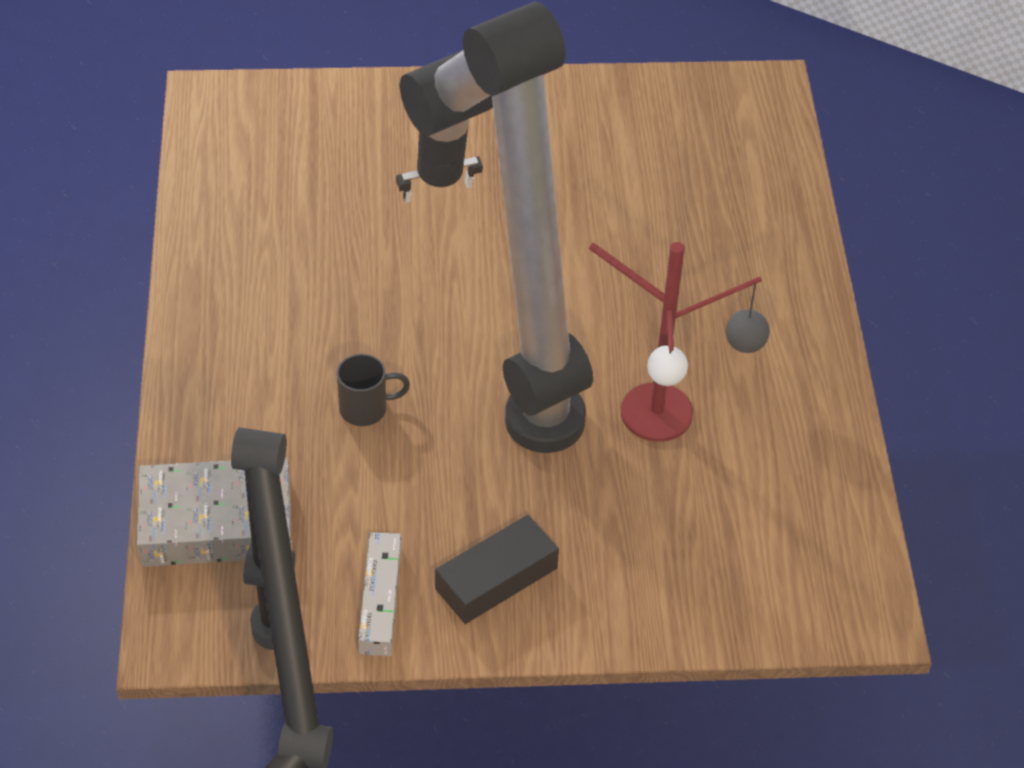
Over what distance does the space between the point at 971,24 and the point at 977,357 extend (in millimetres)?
901

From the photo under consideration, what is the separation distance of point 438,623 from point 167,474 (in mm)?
457

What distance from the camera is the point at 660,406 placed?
122.59 inches

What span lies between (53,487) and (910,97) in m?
2.151

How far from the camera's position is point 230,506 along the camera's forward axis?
294.8 centimetres

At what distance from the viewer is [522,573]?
2900 mm

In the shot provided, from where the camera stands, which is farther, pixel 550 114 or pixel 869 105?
pixel 869 105

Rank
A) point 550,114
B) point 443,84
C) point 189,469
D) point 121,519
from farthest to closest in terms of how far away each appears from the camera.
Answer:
point 121,519 → point 550,114 → point 189,469 → point 443,84

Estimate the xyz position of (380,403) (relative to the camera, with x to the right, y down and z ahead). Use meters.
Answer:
(-0.199, 0.030, 3.097)

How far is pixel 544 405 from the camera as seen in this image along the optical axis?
3003 millimetres

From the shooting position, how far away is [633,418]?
3121 millimetres

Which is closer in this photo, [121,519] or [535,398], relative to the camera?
[535,398]

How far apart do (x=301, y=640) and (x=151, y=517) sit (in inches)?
17.87

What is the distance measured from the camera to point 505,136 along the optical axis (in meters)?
2.731

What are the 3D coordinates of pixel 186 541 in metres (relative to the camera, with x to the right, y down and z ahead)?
(-0.463, 0.224, 2.907)

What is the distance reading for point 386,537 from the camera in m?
2.942

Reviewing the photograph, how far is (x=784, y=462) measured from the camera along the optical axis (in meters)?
3.092
